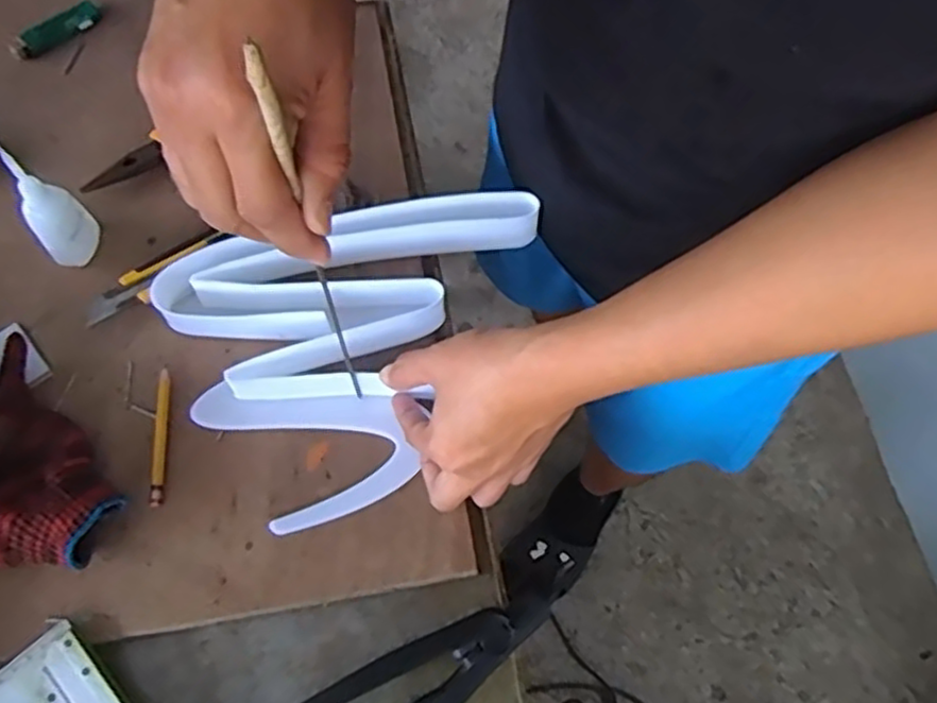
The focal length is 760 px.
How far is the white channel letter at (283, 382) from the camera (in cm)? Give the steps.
Edge pixels: (164, 321), (537, 198)
Real span across the view ≈ 27.7 cm
Span in the image = √((537 - 164)² + (321 - 198)²) = 393 px
Distance from the camera = focal length × real span / span in the image = 760 × 27.7 / 393 = 53.6 cm
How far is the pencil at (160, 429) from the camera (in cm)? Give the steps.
Edge pixels: (166, 368), (154, 507)
Real span across the view ≈ 9.6 cm
Span in the image = √((166 - 154)² + (507 - 368)²) = 140 px
Distance from the camera = focal length × real span / span in the image = 760 × 9.6 / 140 = 52.1 cm
